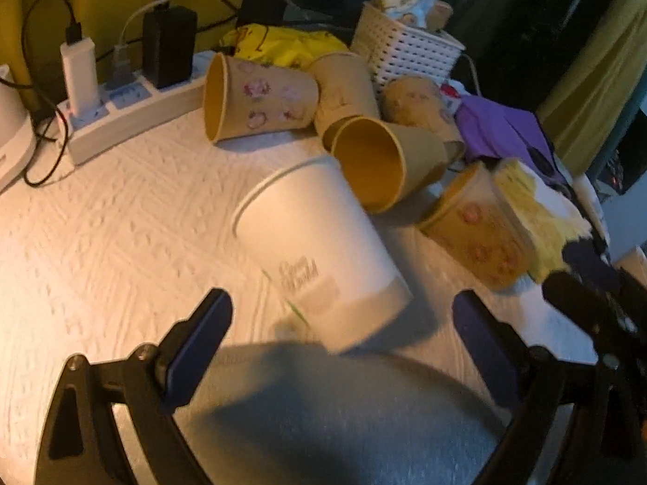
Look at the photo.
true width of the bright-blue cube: no bright-blue cube in this image
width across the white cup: 55mm
